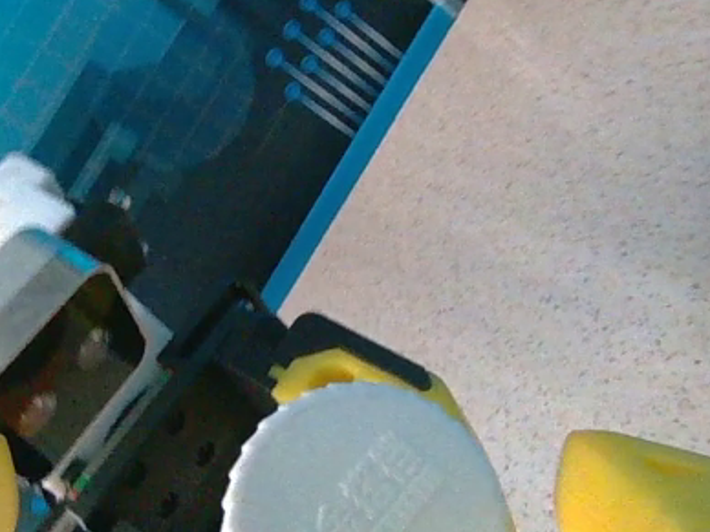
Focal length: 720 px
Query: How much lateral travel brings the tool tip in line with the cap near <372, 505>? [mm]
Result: Probably 13 mm to the right.
